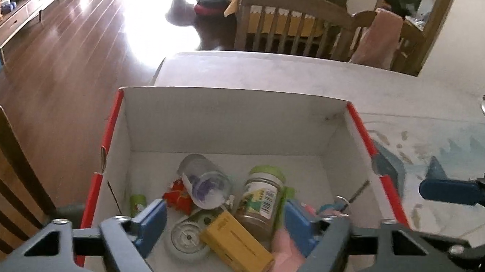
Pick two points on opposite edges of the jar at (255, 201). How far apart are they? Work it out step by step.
Actual size: about 4.0 cm
Endpoints: (241, 198), (277, 207)
Size in the image = sqrt((277 - 241)^2 + (207 - 198)^2) = 37 px
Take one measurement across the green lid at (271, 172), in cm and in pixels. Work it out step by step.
Actual size: about 3.9 cm
Endpoints: (252, 168), (285, 176)
Size in the image = sqrt((285 - 252)^2 + (176 - 168)^2) = 34 px
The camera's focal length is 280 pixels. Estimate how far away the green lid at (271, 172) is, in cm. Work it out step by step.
Distance from the camera = focal length * actual size / size in the image = 280 * 3.9 / 34 = 32.1 cm
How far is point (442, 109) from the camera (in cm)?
56.7
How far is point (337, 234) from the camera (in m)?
0.09
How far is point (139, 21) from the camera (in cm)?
224.7
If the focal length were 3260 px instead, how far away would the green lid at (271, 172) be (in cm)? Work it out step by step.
Distance from the camera = focal length * actual size / size in the image = 3260 * 3.9 / 34 = 373.9 cm
